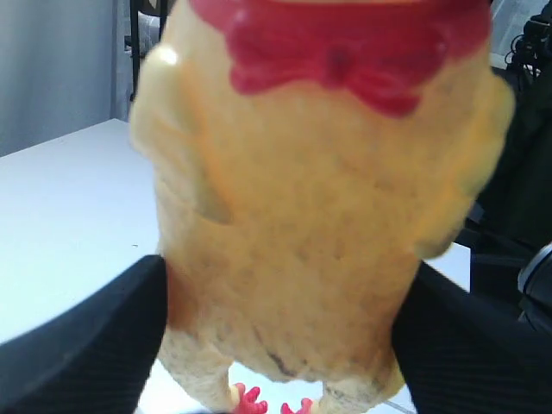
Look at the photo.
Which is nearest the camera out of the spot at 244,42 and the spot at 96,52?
The spot at 244,42

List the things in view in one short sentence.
A yellow plush toy with a red bow, two dark gripper fingers, a white surface, a small red item, and some dark equipment are in view.

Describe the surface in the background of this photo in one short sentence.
It is a plain, smooth white surface.

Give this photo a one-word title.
Plush

